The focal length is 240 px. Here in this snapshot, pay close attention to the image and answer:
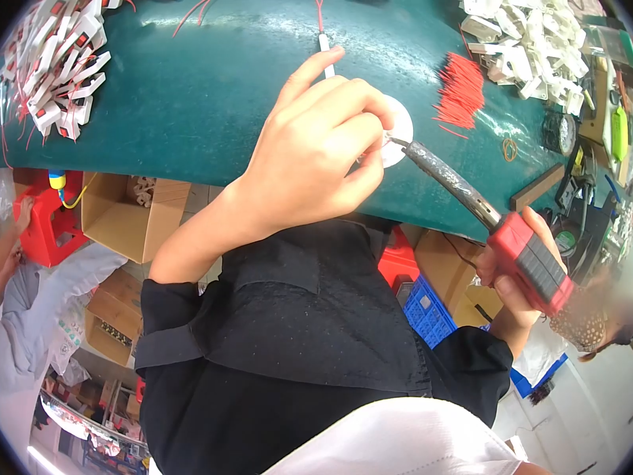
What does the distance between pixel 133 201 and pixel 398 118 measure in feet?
3.789

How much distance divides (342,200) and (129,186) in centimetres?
108.7

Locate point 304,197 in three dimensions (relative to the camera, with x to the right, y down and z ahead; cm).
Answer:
(-0.7, -2.4, 14.4)

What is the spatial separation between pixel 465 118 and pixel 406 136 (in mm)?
142

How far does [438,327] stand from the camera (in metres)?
0.888

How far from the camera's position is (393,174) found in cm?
27.9

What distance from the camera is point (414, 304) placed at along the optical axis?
1.081m

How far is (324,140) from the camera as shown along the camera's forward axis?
12.1 cm

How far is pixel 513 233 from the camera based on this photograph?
117 mm

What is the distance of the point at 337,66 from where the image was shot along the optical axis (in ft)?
0.680

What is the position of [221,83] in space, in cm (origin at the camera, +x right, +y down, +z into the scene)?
(-9.9, -16.0, 20.2)

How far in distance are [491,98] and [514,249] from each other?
0.262 meters

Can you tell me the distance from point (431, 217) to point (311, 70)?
25.8 cm

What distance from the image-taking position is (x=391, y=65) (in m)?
0.212

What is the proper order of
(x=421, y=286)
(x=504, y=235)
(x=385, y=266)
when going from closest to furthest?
(x=504, y=235) → (x=385, y=266) → (x=421, y=286)

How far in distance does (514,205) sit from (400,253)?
574 mm

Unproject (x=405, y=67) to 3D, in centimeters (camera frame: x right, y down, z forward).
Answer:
(10.1, -19.4, 21.3)

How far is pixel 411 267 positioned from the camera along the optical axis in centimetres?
81.8

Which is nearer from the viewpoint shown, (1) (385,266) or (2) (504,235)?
(2) (504,235)

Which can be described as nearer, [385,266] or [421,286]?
[385,266]

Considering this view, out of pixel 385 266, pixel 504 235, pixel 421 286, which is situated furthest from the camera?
pixel 421 286

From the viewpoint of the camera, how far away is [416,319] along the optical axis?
40.74 inches
